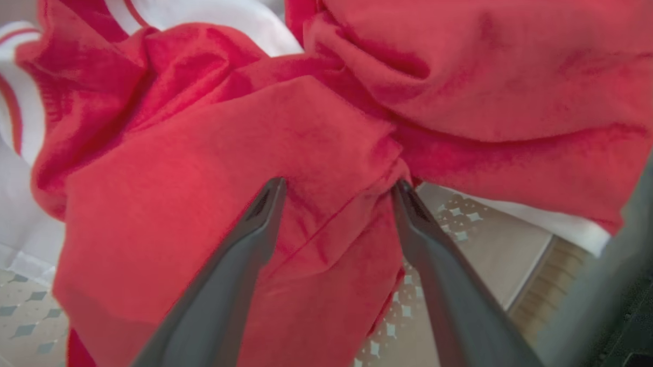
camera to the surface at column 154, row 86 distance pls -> The surface at column 154, row 86 appears at a camera distance of 11.5 cm.
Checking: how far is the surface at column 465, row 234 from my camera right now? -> Relative to the camera, the surface at column 465, row 234 sits at a depth of 13.8 cm.
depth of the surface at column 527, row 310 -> From the lens, the surface at column 527, row 310 is about 10.0 cm away.
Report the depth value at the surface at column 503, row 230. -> The surface at column 503, row 230 lies at roughly 12.3 cm from the camera.
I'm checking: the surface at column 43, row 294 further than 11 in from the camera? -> No
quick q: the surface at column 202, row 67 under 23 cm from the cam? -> Yes
